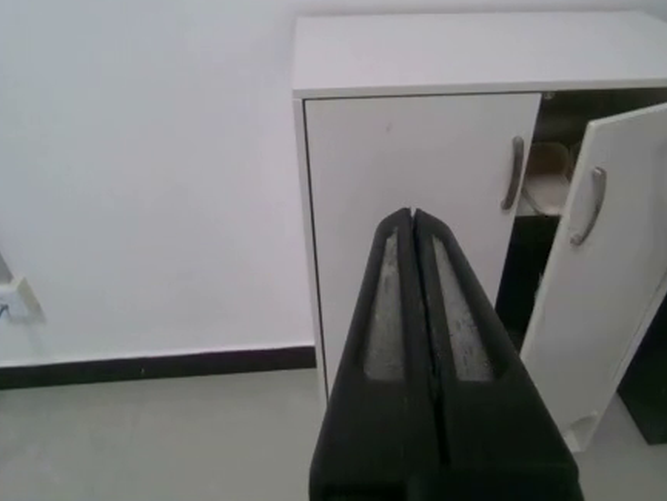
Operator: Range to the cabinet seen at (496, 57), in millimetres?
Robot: 557
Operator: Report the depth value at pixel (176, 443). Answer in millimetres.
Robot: 1097
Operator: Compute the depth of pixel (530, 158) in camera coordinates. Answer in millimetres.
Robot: 752
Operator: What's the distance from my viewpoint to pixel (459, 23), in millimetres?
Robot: 667
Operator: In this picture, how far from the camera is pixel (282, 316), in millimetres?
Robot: 1110
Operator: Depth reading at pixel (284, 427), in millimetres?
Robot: 1105
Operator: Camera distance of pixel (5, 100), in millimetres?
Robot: 796
